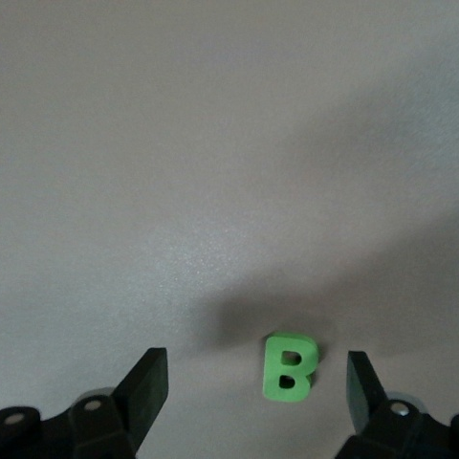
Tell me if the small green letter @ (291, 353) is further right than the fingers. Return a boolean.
True

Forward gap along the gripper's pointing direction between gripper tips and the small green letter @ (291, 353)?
About 18 mm along the axis.

